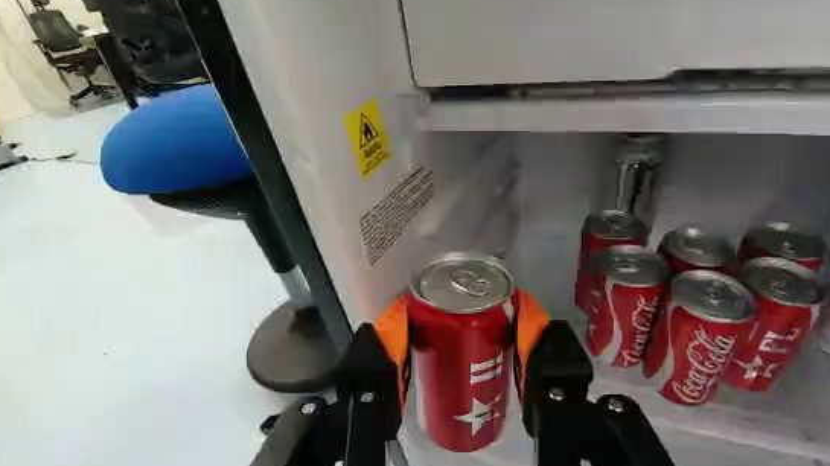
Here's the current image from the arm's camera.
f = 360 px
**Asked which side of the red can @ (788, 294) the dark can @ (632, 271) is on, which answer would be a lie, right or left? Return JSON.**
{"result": "right"}

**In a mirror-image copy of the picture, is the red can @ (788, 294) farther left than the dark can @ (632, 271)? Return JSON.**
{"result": "yes"}

